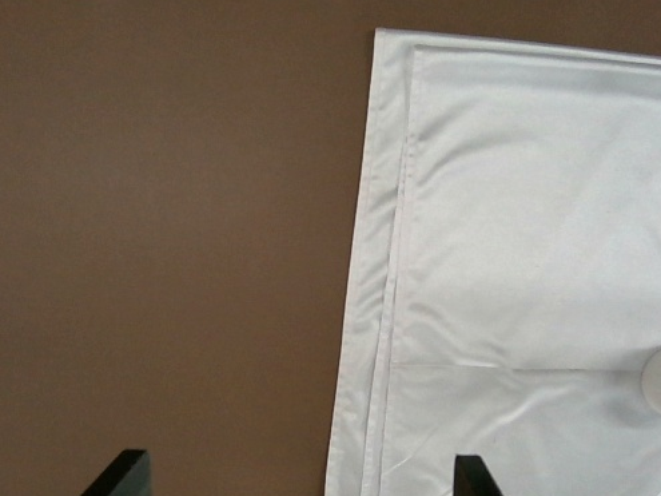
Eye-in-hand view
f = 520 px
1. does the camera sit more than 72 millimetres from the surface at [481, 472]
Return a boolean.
True
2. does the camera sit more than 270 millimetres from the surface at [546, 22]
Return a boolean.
True
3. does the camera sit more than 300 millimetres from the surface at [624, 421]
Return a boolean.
True
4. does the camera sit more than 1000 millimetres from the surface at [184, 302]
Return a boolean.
False
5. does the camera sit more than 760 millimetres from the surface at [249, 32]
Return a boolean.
False
